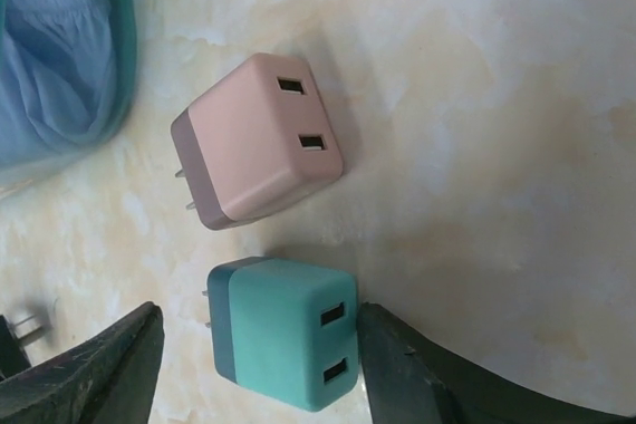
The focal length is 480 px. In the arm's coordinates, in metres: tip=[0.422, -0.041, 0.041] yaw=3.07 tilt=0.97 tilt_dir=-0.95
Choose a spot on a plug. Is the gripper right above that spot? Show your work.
Plug: at (251, 133)
Spot straight below the gripper: (264, 309)
Offset right in the image: about -0.002 m
Offset up in the image: about 0.053 m
Image right, in the arm's axes = (cos(yaw), sin(yaw)) = (cos(3.07), sin(3.07)) = (-0.997, 0.072)
Image up, in the arm's axes = (-sin(yaw), cos(yaw)) = (-0.072, -0.997)
Move = offset right * image right + offset up * image up = -0.002 * (-0.997, 0.072) + 0.053 * (-0.072, -0.997) = (-0.002, -0.053) m
Target = tip + move = (0.422, -0.041) + (-0.002, -0.053) = (0.420, -0.094) m
Length of the move = sqrt((-0.002)^2 + (-0.053)^2) = 0.053 m
Lined up (within 0.02 m)? 0.053 >= 0.02, so no
